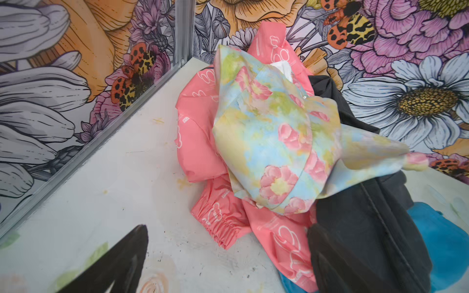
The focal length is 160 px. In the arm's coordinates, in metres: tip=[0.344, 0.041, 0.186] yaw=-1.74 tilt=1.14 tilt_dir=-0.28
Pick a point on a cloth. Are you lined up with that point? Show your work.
Cloth: pixel (365, 222)
Where the gripper would land, going straight down: (198, 260)
Offset right in the picture ≈ 0.154 m
Offset up in the picture ≈ 0.022 m
Picture right, in the arm's axes = (cos(yaw), sin(yaw)) = (cos(-1.74), sin(-1.74)) = (-0.168, -0.986)
Picture up, in the arm's axes = (-sin(yaw), cos(yaw)) = (0.986, -0.168)
Move = offset right * picture right + offset up * picture up = 0.154 * (-0.168, -0.986) + 0.022 * (0.986, -0.168) = (-0.004, -0.156) m
Goal = tip + move = (0.344, 0.041) + (-0.004, -0.156) = (0.340, -0.115) m
Length of the move = sqrt((-0.004)^2 + (-0.156)^2) = 0.156 m
Lined up (within 0.02 m)? 0.156 >= 0.02, so no
